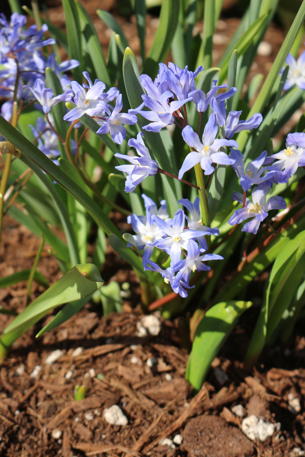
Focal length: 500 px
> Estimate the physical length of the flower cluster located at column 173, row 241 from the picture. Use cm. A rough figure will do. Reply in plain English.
Tip to tip, the flower cluster located at column 173, row 241 measures about 5 cm.
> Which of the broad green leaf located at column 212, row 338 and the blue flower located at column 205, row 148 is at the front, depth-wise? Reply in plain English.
Of the blue flower located at column 205, row 148 and the broad green leaf located at column 212, row 338, the one nearer the lens is the blue flower.
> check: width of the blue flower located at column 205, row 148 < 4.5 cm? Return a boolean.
true
